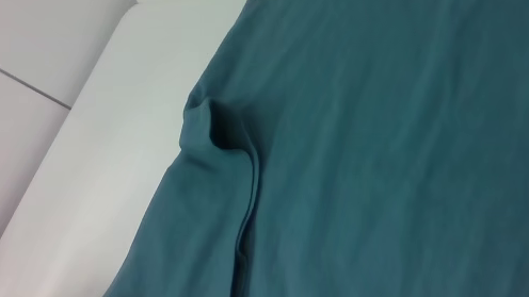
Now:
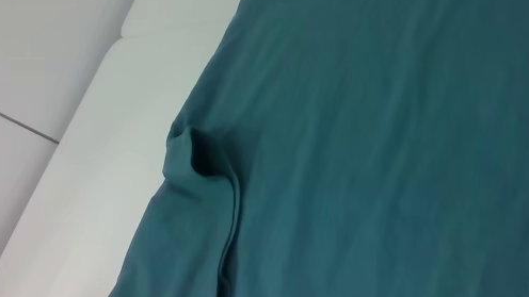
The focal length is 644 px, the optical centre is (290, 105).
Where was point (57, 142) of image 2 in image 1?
[69, 107]
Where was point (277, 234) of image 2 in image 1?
[298, 212]
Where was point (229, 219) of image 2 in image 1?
[248, 194]
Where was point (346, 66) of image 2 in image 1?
[374, 41]
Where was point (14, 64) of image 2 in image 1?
[27, 26]
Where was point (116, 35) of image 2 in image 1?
[131, 1]
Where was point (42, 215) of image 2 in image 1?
[52, 181]
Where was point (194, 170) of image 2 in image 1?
[212, 143]
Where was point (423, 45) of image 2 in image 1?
[459, 22]
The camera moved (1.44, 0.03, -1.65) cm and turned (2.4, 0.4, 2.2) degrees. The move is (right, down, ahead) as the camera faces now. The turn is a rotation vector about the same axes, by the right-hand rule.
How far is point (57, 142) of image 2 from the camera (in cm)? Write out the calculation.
Same point in image 1: (69, 107)
Lens distortion: small
With the camera's turn undone = (69, 107) rotated by (-2.4, -0.4, -2.2) degrees = (64, 143)
Shift in x = 64 - 57 = 7 px, too small to triangulate
Depth ≈ 84.6 cm
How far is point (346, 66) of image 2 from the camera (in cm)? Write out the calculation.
Same point in image 1: (374, 41)
Lens distortion: small
With the camera's turn undone = (374, 41) rotated by (-2.4, -0.4, -2.2) degrees = (367, 65)
Shift in x = 367 - 346 = 21 px
Pixels from centre = 367 - 290 = 77 px
Depth = (focal length × move right - pixels from centre × move ahead) / shift = (644 × 1.44 - 77 × (-1.65)) / 21 = (927.36 - (-127.05)) / 21 = 1054.41 / 21 = 50.2 cm
